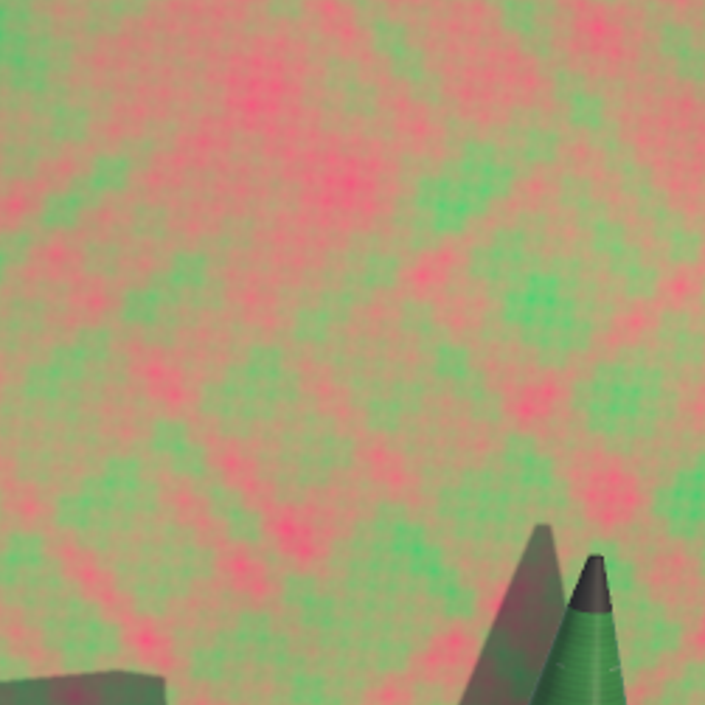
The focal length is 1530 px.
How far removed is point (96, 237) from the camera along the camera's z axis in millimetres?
126

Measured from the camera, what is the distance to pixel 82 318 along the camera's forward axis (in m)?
0.127

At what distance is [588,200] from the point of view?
0.426 feet

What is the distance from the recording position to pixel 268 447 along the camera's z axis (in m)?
0.130

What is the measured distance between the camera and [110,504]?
0.425 ft

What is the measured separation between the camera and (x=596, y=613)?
126 millimetres

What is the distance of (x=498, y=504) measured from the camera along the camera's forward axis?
133mm
